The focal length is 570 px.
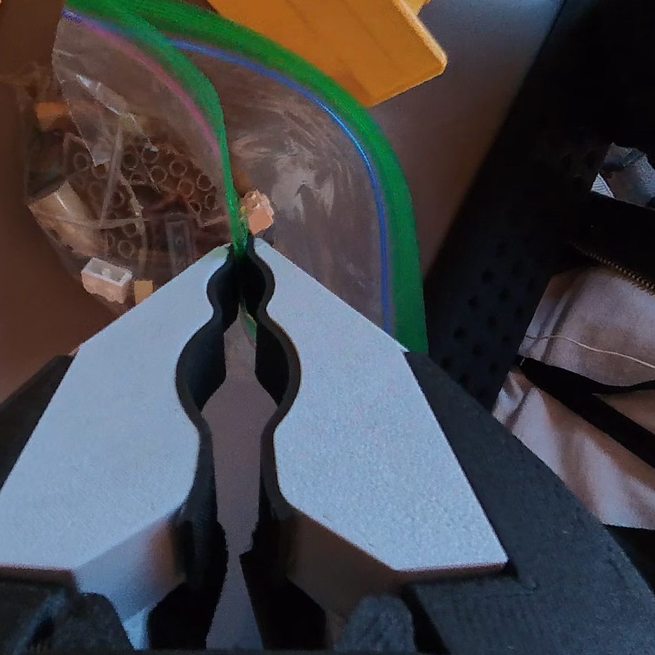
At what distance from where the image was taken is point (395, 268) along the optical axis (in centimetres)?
17.6

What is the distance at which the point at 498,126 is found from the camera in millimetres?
395

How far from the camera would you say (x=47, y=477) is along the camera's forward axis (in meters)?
0.071

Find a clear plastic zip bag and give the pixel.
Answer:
(156, 178)

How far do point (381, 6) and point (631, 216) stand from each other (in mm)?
313

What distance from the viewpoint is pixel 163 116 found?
13.4 centimetres

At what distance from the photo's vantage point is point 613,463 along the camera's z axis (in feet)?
1.184

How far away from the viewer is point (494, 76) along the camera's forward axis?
1.260 feet

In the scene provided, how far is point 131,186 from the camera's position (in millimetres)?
162

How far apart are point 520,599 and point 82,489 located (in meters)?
0.052

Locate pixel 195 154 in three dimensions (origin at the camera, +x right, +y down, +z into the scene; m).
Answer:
(-0.034, -0.044, 0.137)

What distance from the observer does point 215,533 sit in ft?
0.978

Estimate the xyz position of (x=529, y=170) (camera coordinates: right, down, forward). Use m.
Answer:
(0.126, -0.105, 0.392)
